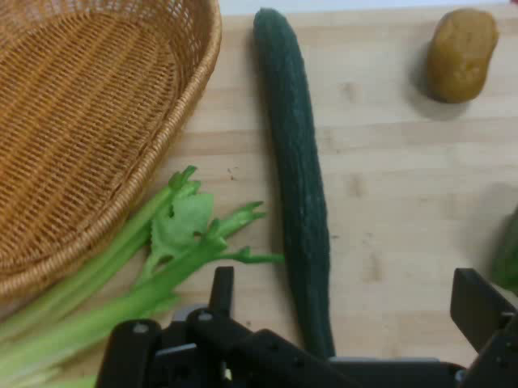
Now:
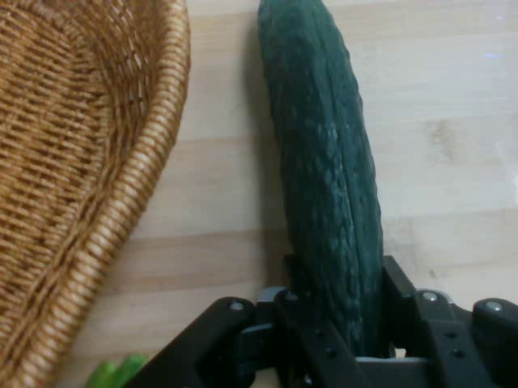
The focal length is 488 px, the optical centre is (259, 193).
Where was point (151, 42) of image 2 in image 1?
[201, 37]
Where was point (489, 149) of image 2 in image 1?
[371, 96]
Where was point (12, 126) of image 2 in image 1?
[128, 77]
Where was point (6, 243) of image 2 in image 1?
[127, 128]
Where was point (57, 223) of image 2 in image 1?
[151, 121]
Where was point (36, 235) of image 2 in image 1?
[141, 126]
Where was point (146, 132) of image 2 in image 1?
[204, 60]
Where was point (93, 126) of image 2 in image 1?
[169, 79]
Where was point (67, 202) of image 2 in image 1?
[157, 112]
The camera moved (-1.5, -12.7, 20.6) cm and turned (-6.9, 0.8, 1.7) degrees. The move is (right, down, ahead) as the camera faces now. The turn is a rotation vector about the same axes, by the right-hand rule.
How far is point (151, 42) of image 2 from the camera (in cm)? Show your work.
Match in image 1: (201, 37)
Lens distortion: small
With the camera's turn undone = (201, 37) rotated by (6.9, -0.8, -1.7) degrees = (185, -29)
Disparity in y = -29 − 42 = -71 px
Pixels from centre = -29 − 193 = -222 px
Depth = (focal length × move down − pixels from centre × move ahead) / disparity = (488 × (-12.7) − (-222) × 20.6) / (-71) = (-6197.6 − (-4573.2)) / (-71) = -1624.4 / (-71) = 22.9 cm
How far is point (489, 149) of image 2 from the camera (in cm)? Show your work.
Match in image 1: (371, 96)
Lens distortion: small
With the camera's turn undone = (371, 96) rotated by (6.9, -0.8, -1.7) degrees = (363, 30)
Disparity in x = 363 − 489 = -126 px
Pixels from centre = 363 − 259 = 104 px
Depth = (focal length × move right − pixels from centre × move ahead) / disparity = (488 × (-1.5) − 104 × 20.6) / (-126) = (-732 − 2142.4) / (-126) = -2874.4 / (-126) = 22.8 cm
